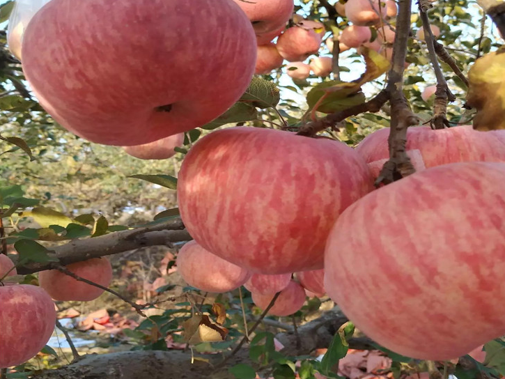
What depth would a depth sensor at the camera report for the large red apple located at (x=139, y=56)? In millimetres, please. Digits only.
298
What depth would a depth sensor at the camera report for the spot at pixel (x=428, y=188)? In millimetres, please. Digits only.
280
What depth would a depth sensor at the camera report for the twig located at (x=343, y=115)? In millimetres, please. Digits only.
319
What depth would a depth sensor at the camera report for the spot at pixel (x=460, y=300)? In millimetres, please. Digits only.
270
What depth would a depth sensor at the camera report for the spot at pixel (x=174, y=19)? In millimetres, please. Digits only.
300
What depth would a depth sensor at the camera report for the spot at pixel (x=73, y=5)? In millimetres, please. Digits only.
306
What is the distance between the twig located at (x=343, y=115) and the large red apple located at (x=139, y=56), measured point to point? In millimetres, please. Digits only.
88
